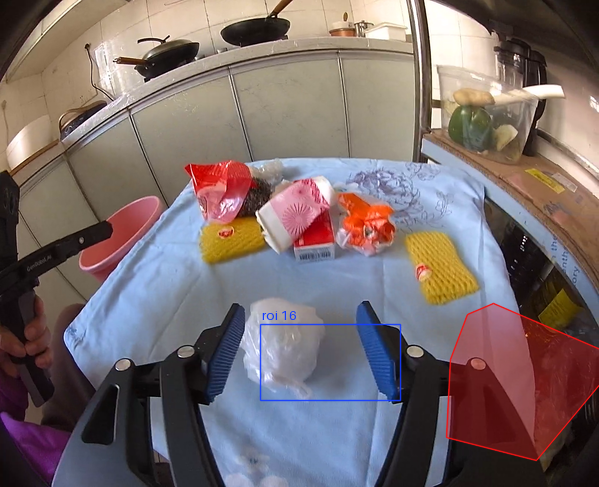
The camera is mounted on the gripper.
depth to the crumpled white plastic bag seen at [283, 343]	12.9 cm
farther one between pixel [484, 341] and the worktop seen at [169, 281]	the worktop seen at [169, 281]
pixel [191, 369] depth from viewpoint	6.6 cm
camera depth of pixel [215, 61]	53.5 cm
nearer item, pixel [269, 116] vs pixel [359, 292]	pixel [359, 292]
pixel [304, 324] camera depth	14.0 cm
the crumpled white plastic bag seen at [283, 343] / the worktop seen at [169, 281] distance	18.9 cm
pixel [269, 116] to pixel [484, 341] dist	84.8 cm
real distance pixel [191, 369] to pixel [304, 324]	8.4 cm
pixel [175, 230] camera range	32.3 cm
